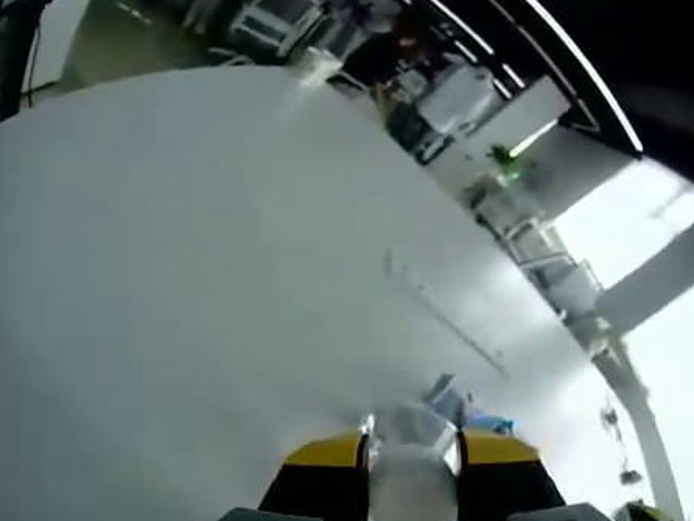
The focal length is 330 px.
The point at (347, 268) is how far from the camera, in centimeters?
The depth is 38.5 centimeters.

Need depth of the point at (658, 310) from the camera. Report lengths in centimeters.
Roughly 184.6 centimeters from the viewpoint.

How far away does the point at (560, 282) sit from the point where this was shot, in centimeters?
About 192.1 centimeters.

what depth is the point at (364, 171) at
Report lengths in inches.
It's 24.3 inches away.

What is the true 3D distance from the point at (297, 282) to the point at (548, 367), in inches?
Somewhere around 26.1 inches.

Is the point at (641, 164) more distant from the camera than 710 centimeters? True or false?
false

